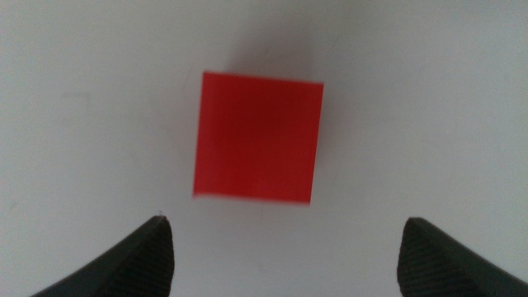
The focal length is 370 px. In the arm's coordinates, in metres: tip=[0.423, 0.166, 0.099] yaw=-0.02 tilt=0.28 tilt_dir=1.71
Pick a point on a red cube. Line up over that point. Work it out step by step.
Red cube: at (256, 135)
Where the gripper would land: (283, 192)
Offset right in the image ~ -0.012 m
Offset up in the image ~ 0.034 m
Image right, in the arm's axes = (cos(yaw), sin(yaw)) = (cos(-0.02), sin(-0.02)) = (1.000, -0.020)
Image up, in the arm's axes = (-sin(yaw), cos(yaw)) = (0.020, 1.000)
Move = offset right * image right + offset up * image up = -0.012 * (1.000, -0.020) + 0.034 * (0.020, 1.000) = (-0.011, 0.034) m
Target = tip + move = (0.423, 0.166) + (-0.011, 0.034) = (0.412, 0.200) m
Length of the move = sqrt((-0.011)**2 + 0.034**2) = 0.036 m
Lined up already (within 0.02 m)? 0.036 >= 0.02, so no
